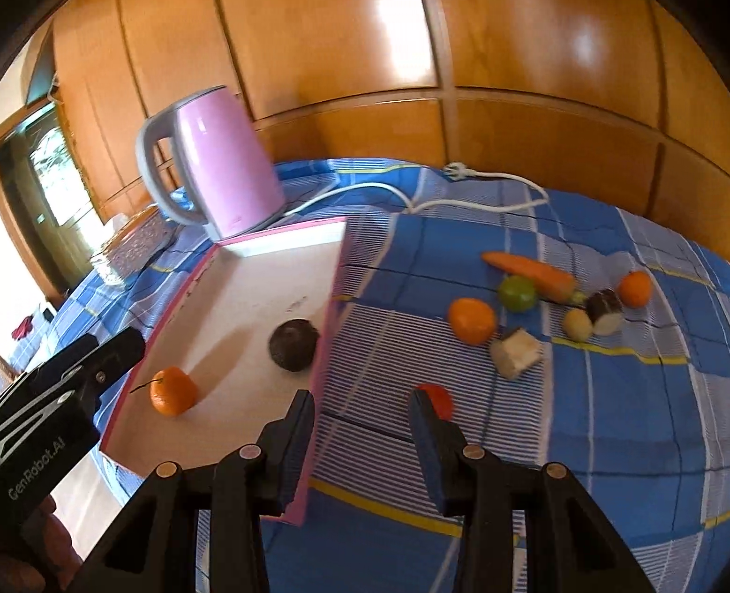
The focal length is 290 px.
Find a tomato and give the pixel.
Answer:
[437, 399]

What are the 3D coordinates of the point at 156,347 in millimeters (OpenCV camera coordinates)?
(-211, 47, 234)

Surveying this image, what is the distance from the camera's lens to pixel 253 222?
39.7 cm

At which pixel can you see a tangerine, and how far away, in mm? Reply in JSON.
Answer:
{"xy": [172, 391], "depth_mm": 178}

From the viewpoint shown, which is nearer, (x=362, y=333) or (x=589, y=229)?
(x=362, y=333)

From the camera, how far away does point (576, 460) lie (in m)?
0.123

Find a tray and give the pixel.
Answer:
(327, 297)

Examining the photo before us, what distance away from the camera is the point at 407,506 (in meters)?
0.129

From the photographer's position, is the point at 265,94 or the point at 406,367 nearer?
the point at 406,367

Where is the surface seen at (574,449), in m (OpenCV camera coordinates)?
(0.136, 0.094, 0.129)

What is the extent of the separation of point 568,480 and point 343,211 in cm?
36.5

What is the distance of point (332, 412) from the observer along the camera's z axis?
0.182 m

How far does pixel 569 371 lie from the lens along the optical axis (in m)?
0.174

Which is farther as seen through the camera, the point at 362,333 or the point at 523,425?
the point at 362,333

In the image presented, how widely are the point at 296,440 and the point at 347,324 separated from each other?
0.530 feet

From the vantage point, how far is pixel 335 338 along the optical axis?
0.765ft

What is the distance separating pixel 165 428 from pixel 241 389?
3.26 inches

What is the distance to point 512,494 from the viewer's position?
0.195ft

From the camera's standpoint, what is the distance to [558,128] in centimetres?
31.8

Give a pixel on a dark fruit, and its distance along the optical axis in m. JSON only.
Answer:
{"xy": [293, 344], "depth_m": 0.201}

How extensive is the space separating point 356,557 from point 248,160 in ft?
1.477
